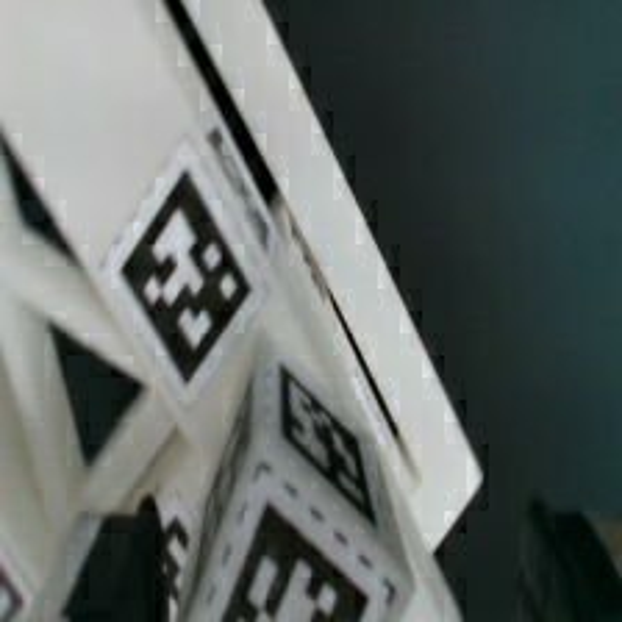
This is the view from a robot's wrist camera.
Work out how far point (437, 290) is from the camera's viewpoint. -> ~20.6cm
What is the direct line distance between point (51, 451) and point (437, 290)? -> ~15.8cm
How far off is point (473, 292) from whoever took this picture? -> ~20.8cm
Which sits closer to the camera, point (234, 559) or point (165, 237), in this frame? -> point (234, 559)
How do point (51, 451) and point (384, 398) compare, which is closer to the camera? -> point (51, 451)
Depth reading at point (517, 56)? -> ~19.1cm
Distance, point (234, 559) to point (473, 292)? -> ~16.4cm
